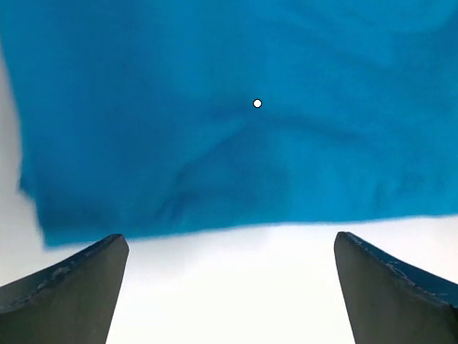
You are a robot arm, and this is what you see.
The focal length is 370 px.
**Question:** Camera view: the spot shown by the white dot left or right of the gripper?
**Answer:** Right

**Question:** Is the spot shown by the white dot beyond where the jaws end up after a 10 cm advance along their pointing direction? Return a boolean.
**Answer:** False

